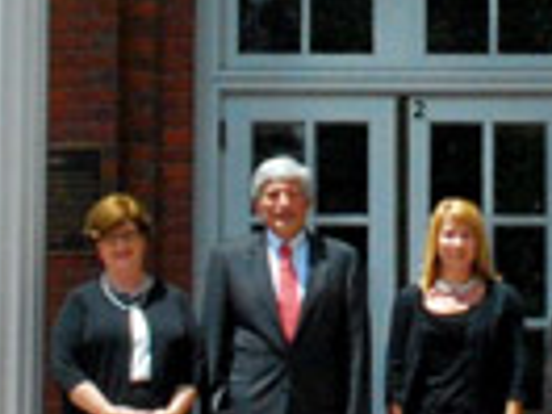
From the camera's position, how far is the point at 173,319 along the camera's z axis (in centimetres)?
935

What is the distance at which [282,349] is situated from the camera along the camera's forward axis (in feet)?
30.4

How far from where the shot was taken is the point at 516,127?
40.7 ft

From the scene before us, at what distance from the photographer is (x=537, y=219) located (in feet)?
40.5

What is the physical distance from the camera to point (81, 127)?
12.2 meters

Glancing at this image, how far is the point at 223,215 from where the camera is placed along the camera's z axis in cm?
1242

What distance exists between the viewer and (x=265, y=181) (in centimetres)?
937

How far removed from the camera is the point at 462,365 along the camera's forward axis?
9.23 meters

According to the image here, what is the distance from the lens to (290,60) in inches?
489
